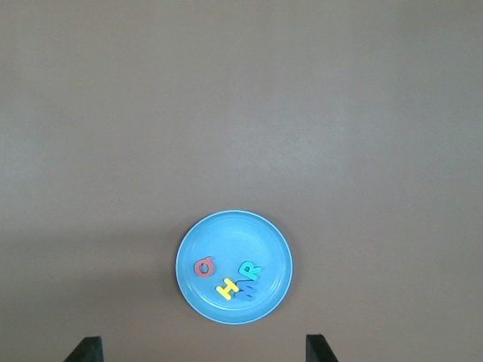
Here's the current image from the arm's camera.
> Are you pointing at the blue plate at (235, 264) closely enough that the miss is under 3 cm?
no
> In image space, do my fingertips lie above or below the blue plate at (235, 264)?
below
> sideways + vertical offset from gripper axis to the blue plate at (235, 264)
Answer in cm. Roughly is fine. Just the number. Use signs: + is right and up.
3, -8
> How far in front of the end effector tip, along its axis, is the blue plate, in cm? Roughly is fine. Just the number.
43
